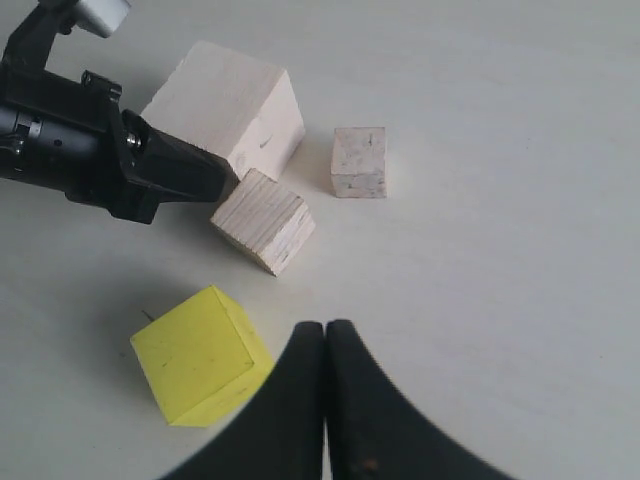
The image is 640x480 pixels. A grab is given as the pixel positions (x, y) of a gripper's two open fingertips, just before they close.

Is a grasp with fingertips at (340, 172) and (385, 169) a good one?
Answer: No

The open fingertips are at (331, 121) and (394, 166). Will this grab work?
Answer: No

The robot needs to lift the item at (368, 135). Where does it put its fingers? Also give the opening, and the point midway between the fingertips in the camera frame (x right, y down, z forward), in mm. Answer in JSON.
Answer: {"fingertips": [[324, 170], [402, 171]], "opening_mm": 61, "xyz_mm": [35, -38, 384]}

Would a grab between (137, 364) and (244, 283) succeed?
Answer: Yes

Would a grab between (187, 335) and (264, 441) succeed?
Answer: No

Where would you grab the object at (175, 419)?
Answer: [[152, 399], [266, 320]]

